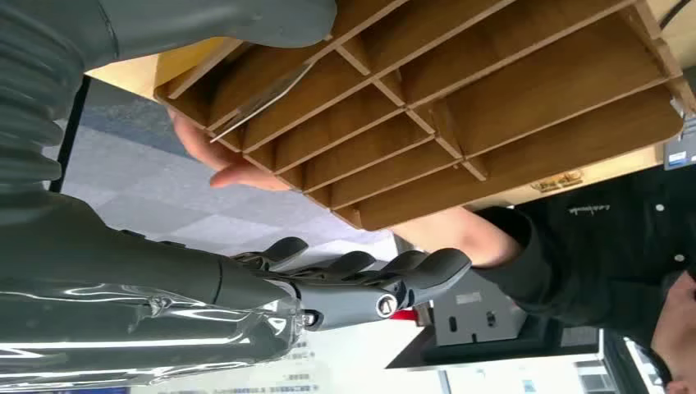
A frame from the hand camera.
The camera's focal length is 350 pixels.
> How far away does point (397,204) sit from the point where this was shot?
It's about 27.8cm away.
